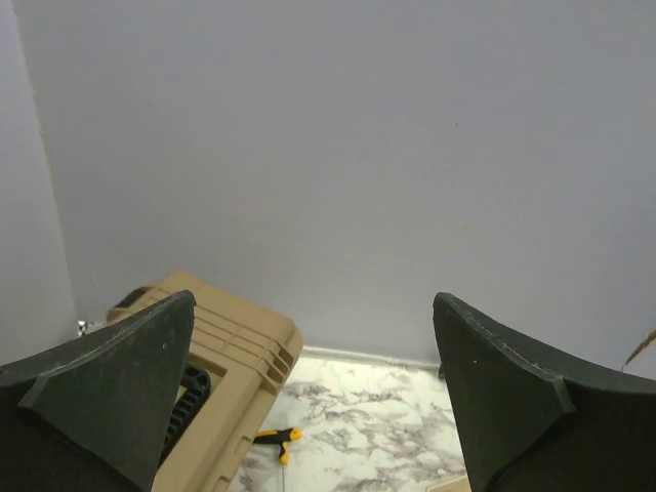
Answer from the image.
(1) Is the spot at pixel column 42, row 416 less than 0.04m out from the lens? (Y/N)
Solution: N
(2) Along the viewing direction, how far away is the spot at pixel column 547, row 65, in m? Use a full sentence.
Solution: The spot at pixel column 547, row 65 appears at a camera distance of 0.538m.
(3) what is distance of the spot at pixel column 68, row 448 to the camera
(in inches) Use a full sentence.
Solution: The camera is separated from the spot at pixel column 68, row 448 by 3.1in.
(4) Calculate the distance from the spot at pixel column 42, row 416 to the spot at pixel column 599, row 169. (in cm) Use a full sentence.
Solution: Measured point to point, the spot at pixel column 42, row 416 and the spot at pixel column 599, row 169 are 75.8cm apart.
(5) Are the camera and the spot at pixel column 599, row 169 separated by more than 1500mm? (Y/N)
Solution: N
